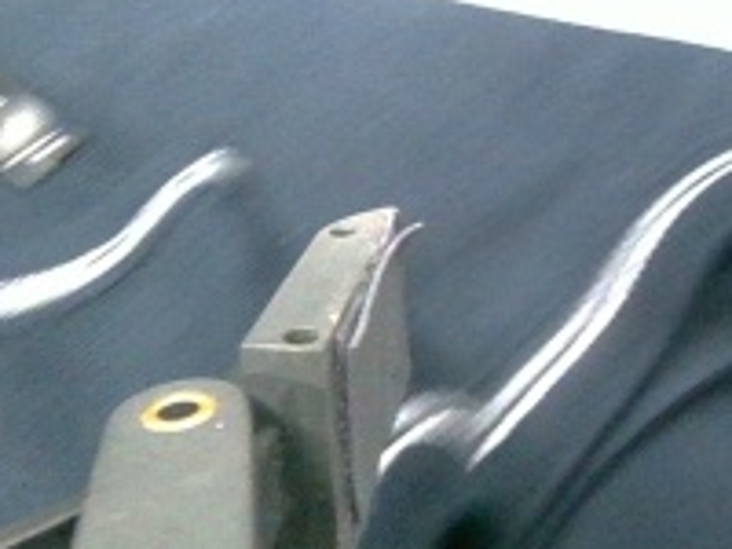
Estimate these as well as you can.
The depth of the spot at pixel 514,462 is 6.1 inches.
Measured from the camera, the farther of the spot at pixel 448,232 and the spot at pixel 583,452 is the spot at pixel 448,232.
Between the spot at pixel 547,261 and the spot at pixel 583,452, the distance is 1.8 inches.
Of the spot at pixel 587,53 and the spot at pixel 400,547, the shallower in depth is the spot at pixel 400,547.
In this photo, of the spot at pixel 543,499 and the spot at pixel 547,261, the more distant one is the spot at pixel 547,261.
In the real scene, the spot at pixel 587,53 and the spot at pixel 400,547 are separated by 5.7 inches, point to point.
